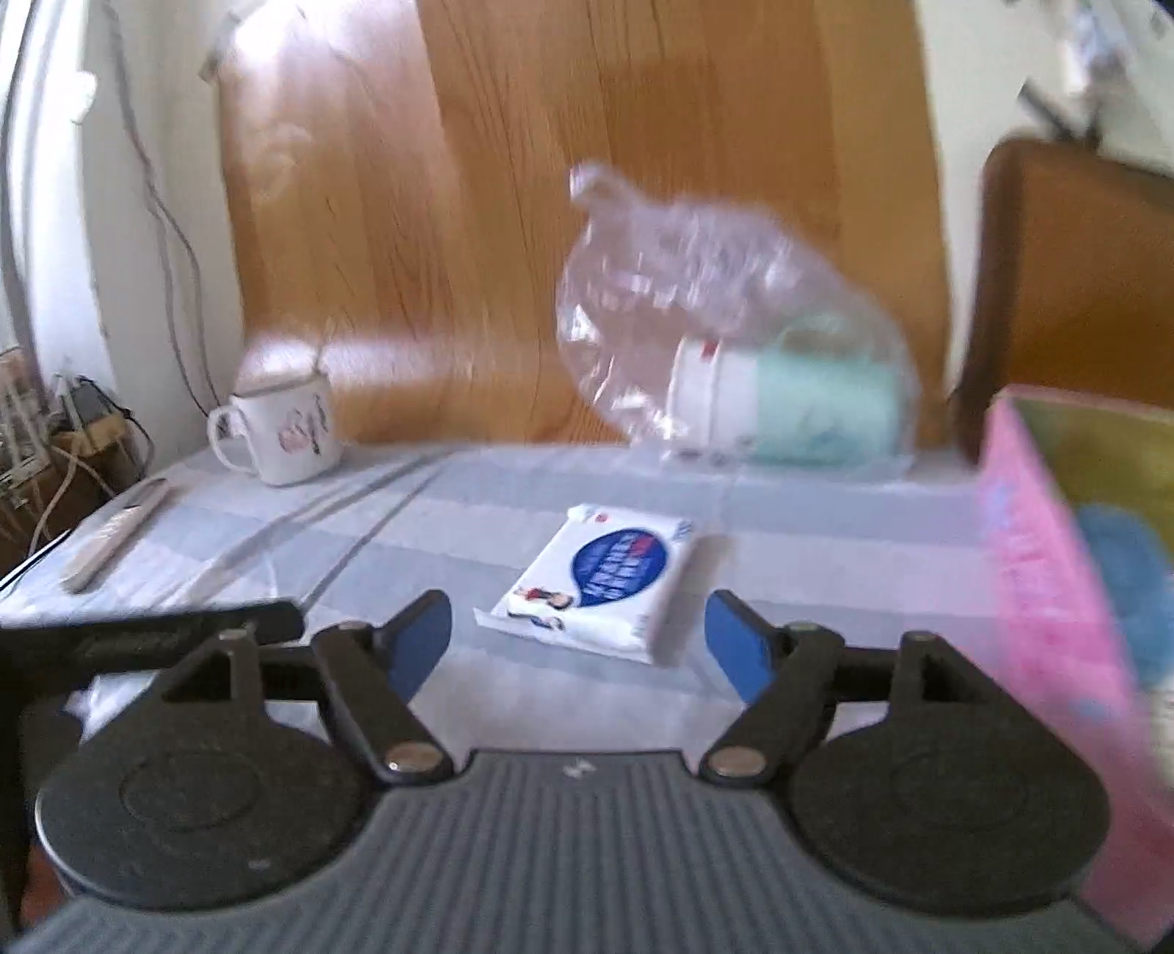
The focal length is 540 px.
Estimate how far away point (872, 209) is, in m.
0.342
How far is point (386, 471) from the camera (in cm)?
41.3
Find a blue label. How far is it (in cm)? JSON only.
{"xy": [602, 580], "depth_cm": 23.6}
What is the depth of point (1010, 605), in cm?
16.7
